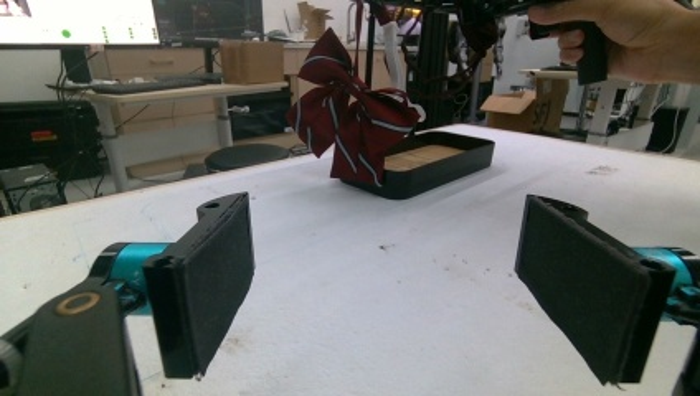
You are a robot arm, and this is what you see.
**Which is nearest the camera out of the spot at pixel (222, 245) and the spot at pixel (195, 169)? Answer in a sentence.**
From the camera's viewpoint, the closer of the spot at pixel (222, 245) and the spot at pixel (195, 169) is the spot at pixel (222, 245).

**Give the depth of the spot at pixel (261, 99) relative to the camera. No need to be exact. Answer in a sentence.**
From the look of it, the spot at pixel (261, 99) is 9 feet from the camera.

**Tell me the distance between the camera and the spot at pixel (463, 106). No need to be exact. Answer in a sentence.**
In this image, the depth of the spot at pixel (463, 106) is roughly 12 feet.

